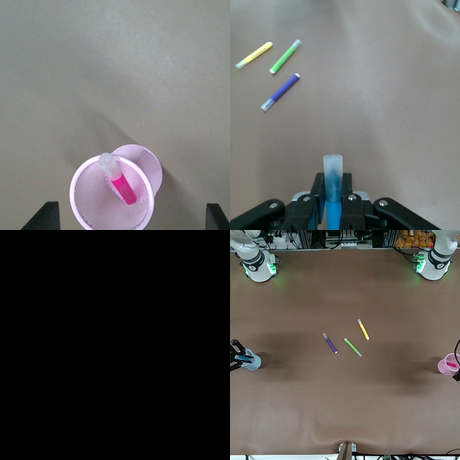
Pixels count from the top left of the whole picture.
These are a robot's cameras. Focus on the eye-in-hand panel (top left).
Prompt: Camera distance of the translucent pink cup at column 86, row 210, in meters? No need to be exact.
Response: 0.28 meters

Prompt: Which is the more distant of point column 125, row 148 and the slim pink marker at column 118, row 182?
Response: Point column 125, row 148

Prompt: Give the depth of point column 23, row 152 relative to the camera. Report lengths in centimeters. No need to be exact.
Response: 40 centimeters

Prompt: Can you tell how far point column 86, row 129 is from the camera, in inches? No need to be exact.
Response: 14 inches

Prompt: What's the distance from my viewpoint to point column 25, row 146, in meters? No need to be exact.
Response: 0.40 meters

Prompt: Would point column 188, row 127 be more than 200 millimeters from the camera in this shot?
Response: Yes

